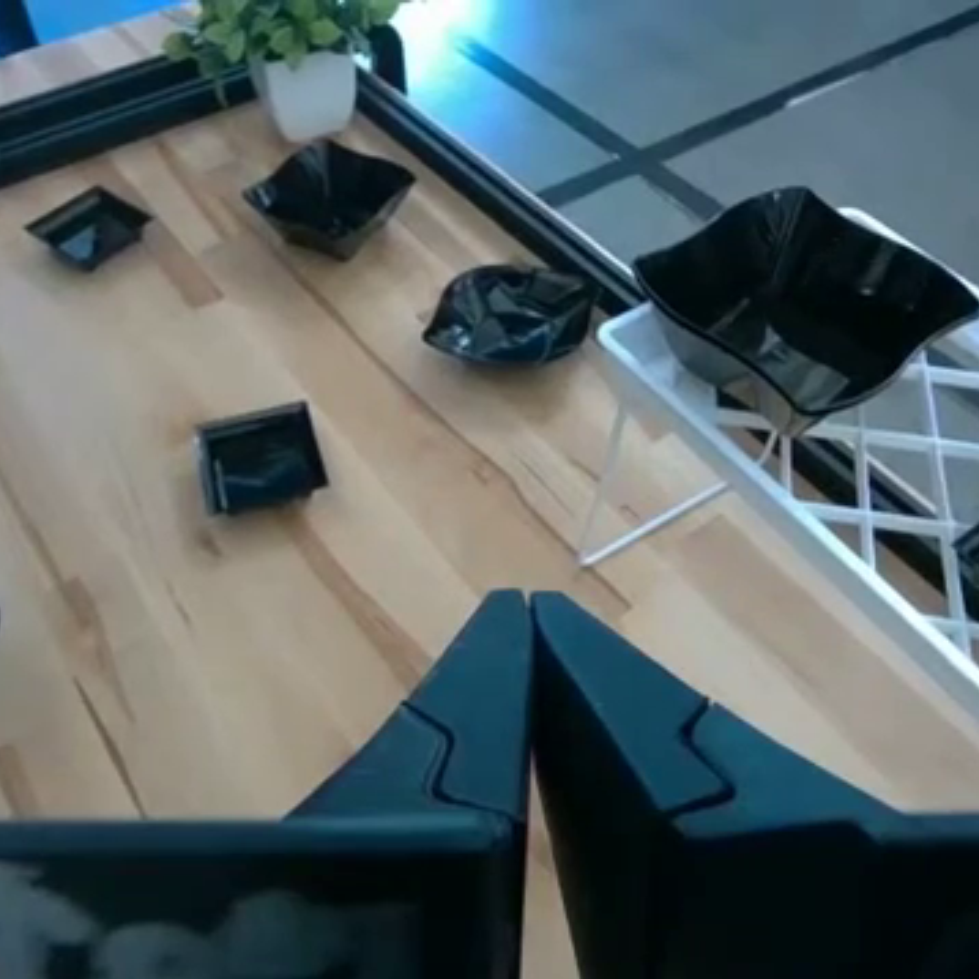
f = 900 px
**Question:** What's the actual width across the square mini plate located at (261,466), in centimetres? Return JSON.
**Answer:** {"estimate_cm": 6.2}

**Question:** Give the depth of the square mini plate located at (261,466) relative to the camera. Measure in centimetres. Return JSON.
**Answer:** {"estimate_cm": 46.9}

